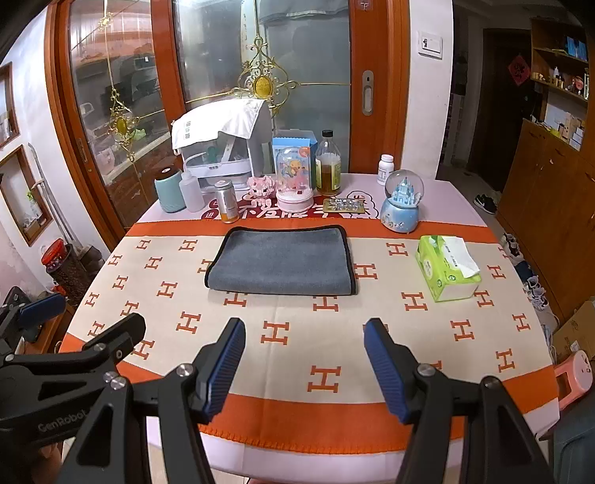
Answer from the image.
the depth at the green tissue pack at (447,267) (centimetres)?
39.8 centimetres
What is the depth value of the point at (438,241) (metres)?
0.447 metres
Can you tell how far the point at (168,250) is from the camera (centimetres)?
58.8 centimetres
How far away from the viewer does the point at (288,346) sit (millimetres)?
375 millimetres
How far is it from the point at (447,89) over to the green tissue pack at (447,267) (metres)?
0.665 metres
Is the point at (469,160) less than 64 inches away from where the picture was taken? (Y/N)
N
